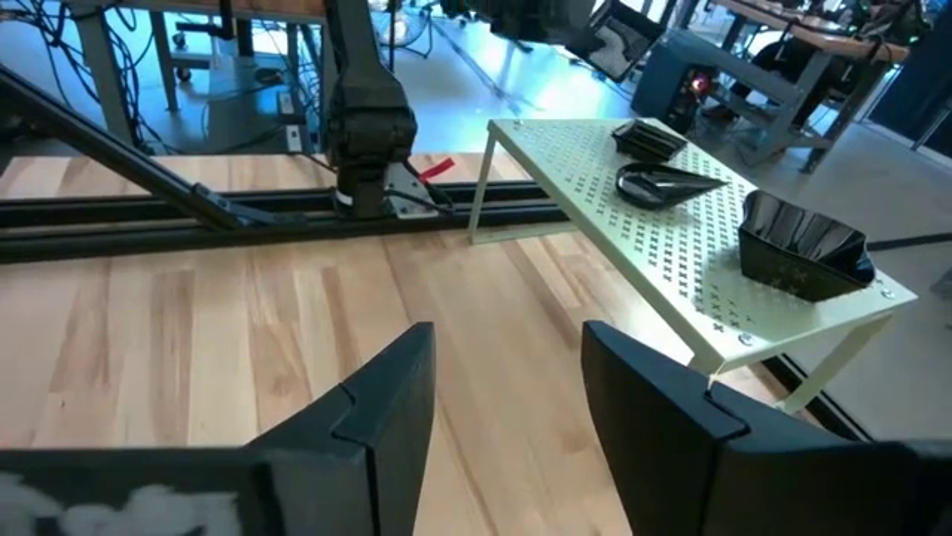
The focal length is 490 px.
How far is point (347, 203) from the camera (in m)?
0.529
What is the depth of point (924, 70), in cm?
389.8
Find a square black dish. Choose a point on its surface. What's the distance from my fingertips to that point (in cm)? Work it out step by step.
Where the fingertips would meet: pixel (520, 347), depth ≈ 10.9 cm
Square black dish: pixel (805, 273), depth ≈ 32.4 cm
Ahead = object depth − fingertip depth = 32.4 − 10.9 = 21.5 cm
Right of the fingertips ≈ 21.4 cm
Down from the fingertips ≈ -1.3 cm
Distance = √(ahead² + right² + down²) = √(21.5² + 21.4² + (-1.3)²) = 30.4 cm
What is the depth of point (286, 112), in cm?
230.9
